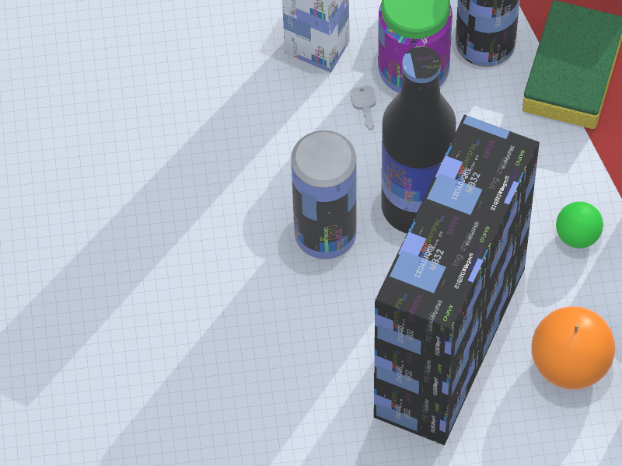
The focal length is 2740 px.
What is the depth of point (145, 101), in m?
2.40
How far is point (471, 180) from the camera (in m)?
2.11
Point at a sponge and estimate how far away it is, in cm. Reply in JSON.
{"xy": [573, 64], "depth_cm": 237.4}
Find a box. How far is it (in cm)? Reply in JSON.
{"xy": [453, 279], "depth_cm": 206.9}
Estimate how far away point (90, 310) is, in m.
2.30
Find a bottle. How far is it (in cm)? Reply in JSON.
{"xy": [414, 137], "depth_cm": 220.0}
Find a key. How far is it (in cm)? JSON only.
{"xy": [364, 102], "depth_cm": 239.1}
